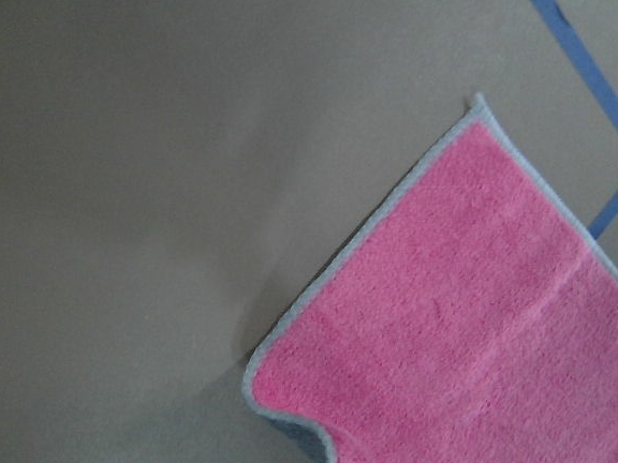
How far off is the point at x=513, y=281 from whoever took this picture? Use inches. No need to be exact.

about 10in

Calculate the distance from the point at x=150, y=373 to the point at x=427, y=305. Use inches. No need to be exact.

about 5in

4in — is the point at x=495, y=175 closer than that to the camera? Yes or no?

no

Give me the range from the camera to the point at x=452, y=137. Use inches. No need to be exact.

about 9in

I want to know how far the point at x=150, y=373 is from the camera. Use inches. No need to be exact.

about 8in

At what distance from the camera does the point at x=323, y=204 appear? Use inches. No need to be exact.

about 9in

